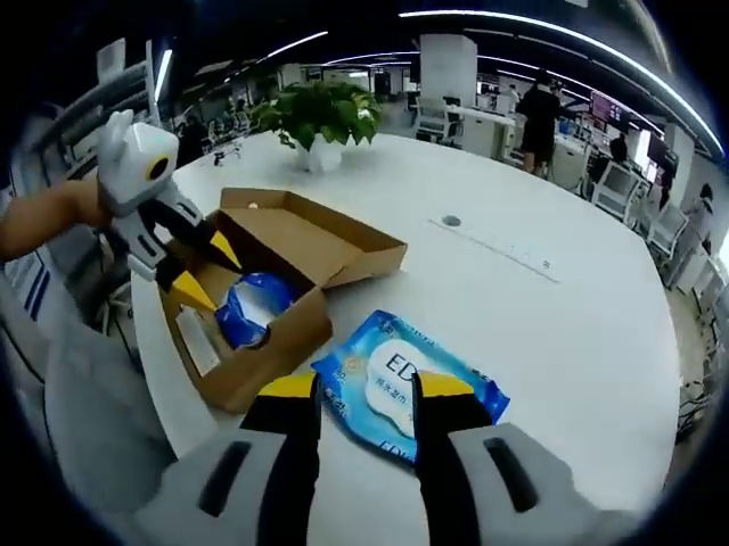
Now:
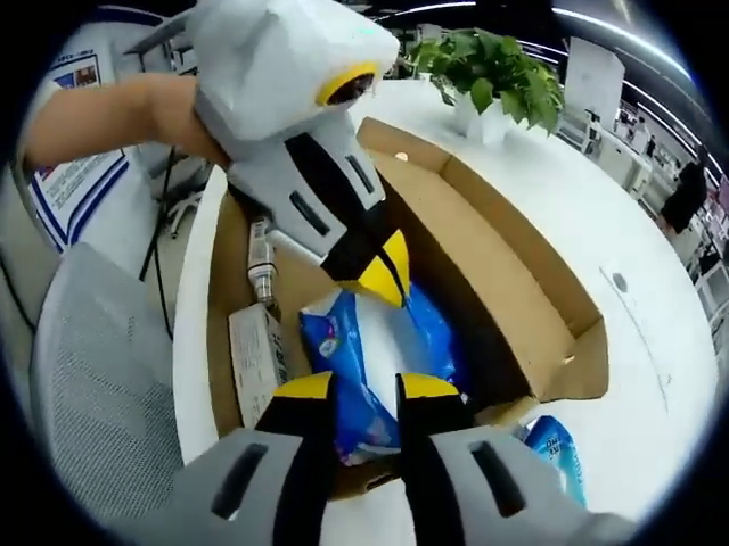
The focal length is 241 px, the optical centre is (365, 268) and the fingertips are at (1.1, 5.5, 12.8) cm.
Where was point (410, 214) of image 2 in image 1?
[251, 236]
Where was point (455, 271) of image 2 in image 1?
[274, 254]
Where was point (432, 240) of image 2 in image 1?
[262, 244]
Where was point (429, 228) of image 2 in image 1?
[259, 239]
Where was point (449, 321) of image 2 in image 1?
[284, 281]
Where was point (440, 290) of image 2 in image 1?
[277, 269]
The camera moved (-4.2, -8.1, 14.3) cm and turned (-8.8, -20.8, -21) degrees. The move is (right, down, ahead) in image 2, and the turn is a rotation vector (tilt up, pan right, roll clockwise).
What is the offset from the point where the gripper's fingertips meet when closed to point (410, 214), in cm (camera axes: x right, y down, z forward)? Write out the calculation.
Same point in image 1: (251, 236)
Lens distortion: too large to triangulate
Estimated depth ~ 17.4 cm
Right of the camera ~ 3.4 cm
Down from the camera ~ -4.1 cm
From the fingertips = (right, down, depth) - fingertips = (3.4, -4.1, 17.4) - (1.1, 5.5, 12.8) = (2.3, -9.6, 4.6) cm
If I closed now, would that point be between the fingertips? no
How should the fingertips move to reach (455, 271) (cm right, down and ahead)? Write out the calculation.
Same point in image 1: (274, 254)
Lens distortion: too large to triangulate
Estimated depth ~ 13.9 cm
Right of the camera ~ 5.5 cm
Down from the camera ~ 0.2 cm
From the fingertips = (right, down, depth) - fingertips = (5.5, 0.2, 13.9) - (1.1, 5.5, 12.8) = (4.4, -5.3, 1.1) cm
If I closed now, would that point be between the fingertips? no
